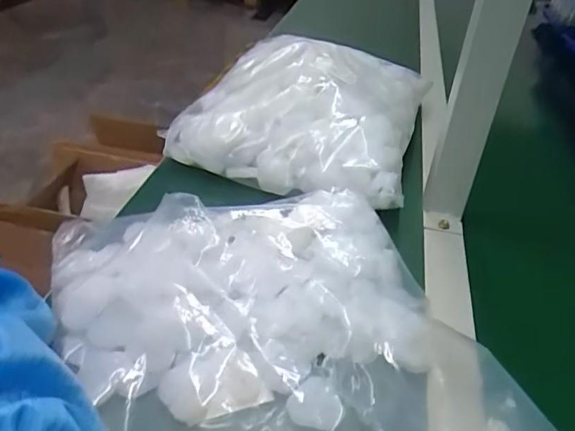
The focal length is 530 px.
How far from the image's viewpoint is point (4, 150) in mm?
1643

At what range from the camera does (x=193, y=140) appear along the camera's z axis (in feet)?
1.836

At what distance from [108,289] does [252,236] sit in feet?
0.376

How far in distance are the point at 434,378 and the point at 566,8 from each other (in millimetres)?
1239

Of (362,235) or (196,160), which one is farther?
(196,160)

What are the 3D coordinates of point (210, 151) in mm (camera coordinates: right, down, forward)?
(-81, -67, 552)

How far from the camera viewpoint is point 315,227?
0.443 m

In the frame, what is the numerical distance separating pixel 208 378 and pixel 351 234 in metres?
0.177

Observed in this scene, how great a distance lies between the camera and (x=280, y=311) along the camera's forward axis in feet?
1.308

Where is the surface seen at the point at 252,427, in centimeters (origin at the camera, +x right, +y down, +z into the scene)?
(-2.2, 13.5, 33.9)

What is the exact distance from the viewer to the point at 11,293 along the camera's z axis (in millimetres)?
337

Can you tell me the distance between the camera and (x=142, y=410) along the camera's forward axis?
0.346m

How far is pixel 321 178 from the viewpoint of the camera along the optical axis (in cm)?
52.6

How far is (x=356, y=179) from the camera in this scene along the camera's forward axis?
0.519 meters

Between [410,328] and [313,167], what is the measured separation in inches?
8.25

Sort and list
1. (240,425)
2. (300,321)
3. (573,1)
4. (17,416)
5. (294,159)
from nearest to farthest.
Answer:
(17,416) → (240,425) → (300,321) → (294,159) → (573,1)

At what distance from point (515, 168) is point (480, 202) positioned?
18.9 centimetres

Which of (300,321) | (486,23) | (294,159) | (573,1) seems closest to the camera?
(300,321)

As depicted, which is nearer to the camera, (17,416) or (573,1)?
(17,416)

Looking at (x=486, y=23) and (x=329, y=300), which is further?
(x=486, y=23)

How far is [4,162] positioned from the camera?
5.351 feet

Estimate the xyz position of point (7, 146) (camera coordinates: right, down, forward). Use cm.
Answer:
(-86.9, -21.5, 164.8)

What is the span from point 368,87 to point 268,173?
6.61 inches
